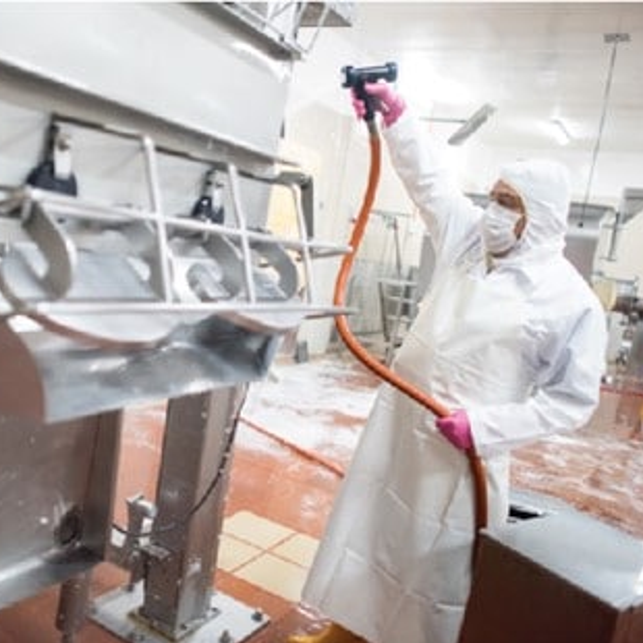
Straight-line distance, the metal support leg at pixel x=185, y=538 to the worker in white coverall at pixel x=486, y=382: 3.8 feet.
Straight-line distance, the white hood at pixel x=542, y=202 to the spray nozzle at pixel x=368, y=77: 2.3 feet.
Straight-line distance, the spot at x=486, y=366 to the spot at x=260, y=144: 3.5 feet.
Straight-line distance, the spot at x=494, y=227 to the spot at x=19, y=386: 6.1 feet.
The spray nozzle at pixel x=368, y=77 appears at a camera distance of 10.5 feet.
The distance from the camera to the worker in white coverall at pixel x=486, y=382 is 10.4 feet.
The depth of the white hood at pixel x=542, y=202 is 10.3 feet.
